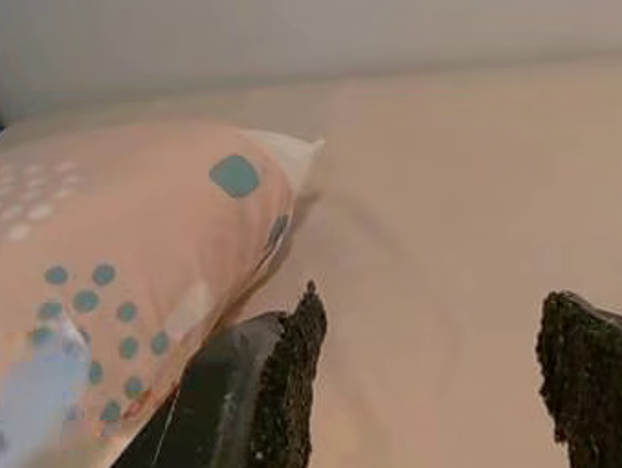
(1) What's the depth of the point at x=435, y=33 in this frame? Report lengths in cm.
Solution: 87.5 cm
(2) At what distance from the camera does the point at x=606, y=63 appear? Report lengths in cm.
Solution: 82.6 cm
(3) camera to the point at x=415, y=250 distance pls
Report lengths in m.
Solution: 0.633 m
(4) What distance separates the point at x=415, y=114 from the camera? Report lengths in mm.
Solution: 816 mm
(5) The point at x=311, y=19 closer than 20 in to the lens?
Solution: no
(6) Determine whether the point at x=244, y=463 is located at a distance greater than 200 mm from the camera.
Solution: no
